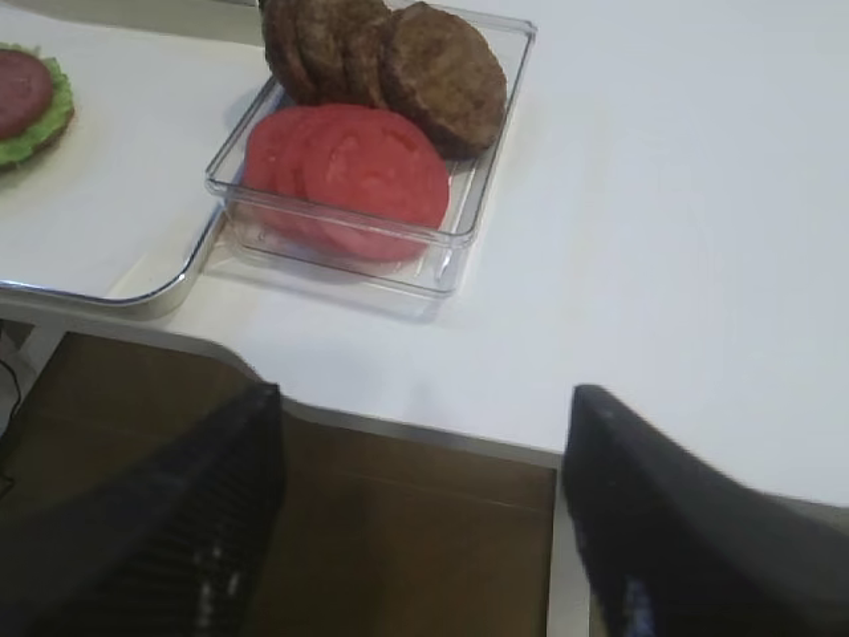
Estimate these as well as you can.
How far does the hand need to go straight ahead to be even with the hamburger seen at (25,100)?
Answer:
27.1 cm
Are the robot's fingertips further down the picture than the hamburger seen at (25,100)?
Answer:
yes
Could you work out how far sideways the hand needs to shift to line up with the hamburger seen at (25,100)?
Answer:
left 21.9 cm
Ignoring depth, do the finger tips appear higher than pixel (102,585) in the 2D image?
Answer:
yes
